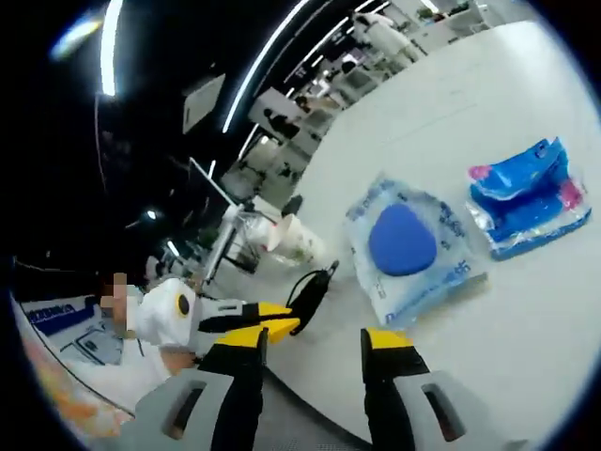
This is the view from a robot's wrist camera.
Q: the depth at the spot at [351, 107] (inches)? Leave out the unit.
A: 36.3
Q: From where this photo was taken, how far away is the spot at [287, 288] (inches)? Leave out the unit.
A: 15.4
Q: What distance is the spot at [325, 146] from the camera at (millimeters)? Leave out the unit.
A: 831
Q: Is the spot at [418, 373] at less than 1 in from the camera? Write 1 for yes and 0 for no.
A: 0
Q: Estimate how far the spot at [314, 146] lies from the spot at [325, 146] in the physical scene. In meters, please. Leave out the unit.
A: 2.843
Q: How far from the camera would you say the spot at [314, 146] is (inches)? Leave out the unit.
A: 133.8
